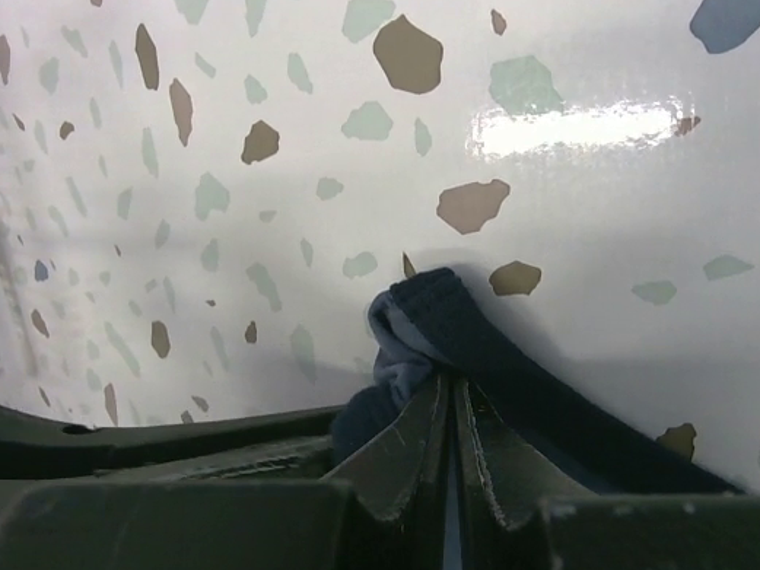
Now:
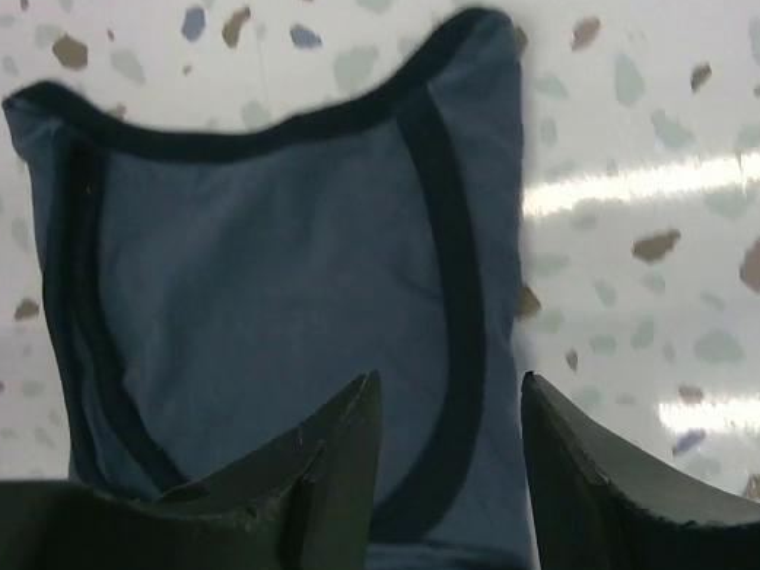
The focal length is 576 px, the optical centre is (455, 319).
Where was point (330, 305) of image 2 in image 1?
out of view
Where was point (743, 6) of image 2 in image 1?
out of view
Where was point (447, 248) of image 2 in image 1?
out of view
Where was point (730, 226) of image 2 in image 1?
out of view
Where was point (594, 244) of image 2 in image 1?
out of view
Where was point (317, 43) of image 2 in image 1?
out of view
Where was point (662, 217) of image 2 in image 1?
out of view
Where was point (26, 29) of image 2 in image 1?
[331, 3]
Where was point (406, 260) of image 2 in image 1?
out of view
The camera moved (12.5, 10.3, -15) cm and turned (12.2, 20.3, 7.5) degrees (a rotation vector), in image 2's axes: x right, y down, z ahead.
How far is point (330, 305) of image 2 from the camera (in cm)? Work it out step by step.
In image 1: out of view, so can't triangulate
Depth ≈ 26.7 cm
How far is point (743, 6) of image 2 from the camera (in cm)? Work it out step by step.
In image 1: out of view, so can't triangulate
Depth ≈ 21.6 cm
